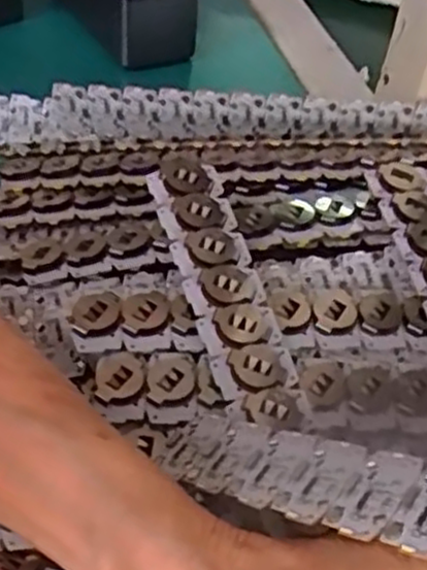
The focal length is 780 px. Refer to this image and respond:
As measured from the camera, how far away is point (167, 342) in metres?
0.289

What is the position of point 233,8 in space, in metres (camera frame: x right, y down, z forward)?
(0.014, -0.197, 0.603)

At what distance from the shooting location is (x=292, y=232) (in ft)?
1.116

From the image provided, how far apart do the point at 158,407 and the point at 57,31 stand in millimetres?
360

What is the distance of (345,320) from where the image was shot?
30.2 cm

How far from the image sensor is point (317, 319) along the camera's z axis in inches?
11.77

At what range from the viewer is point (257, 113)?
0.409 m

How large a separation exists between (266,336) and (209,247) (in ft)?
0.146

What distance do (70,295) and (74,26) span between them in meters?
0.301

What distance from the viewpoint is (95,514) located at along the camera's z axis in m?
0.214

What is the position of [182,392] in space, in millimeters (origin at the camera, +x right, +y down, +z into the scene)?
(-11, 39, 276)

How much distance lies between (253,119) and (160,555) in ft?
0.872

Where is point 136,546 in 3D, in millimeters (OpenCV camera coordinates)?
(-21, 70, 201)

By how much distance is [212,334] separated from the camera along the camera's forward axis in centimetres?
28.6

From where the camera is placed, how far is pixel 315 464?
224mm

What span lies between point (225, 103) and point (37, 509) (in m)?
0.247

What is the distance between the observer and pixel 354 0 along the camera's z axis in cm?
63.1
